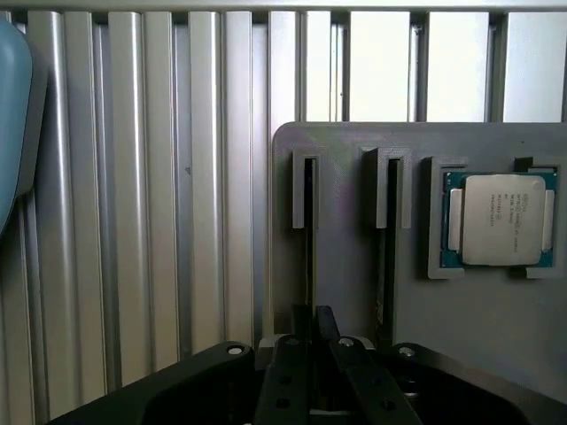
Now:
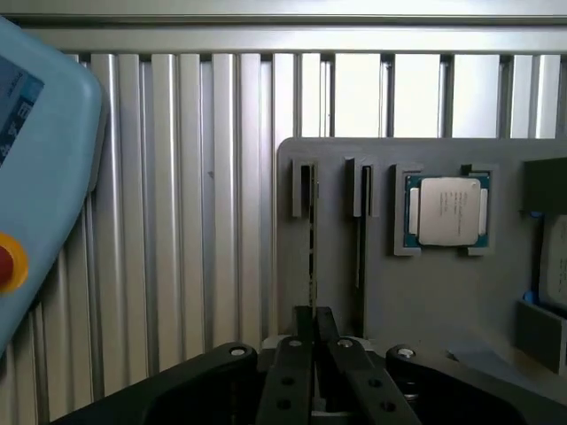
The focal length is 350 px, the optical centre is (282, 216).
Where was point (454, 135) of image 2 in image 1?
[505, 119]
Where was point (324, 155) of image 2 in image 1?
[334, 145]
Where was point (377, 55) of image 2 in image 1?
[406, 14]
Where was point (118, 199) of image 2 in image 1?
[67, 201]
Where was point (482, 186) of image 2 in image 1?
[547, 186]
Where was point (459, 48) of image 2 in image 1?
[515, 3]
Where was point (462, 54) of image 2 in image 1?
[519, 12]
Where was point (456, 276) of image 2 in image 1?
[507, 304]
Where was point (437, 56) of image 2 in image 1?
[485, 14]
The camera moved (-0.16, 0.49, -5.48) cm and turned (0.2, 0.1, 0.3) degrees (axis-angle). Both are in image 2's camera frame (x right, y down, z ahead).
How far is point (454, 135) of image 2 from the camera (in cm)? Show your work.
In image 1: (505, 119)
Lens distortion: small
Corrected for the turn = (505, 119) rotated by (-0.2, -0.1, -0.3) degrees = (503, 119)
Parallax in x = 503 − 454 = 49 px
Pixels from centre = 503 − 282 = 221 px
Depth = (focal length × move right − pixels from centre × move ahead) ÷ parallax = (350 × (-0.16) − 221 × (-5.48)) ÷ 49 = (-56 − (-1211.08)) ÷ 49 = 1155.08 ÷ 49 = 23.6 cm
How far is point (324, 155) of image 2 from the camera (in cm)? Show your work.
In image 1: (334, 145)
Lens distortion: small
Corrected for the turn = (334, 145) rotated by (-0.2, -0.1, -0.3) degrees = (333, 146)
Parallax in x = 333 − 324 = 9 px, too small to triangulate
Depth by eye ≈ 22.6 cm
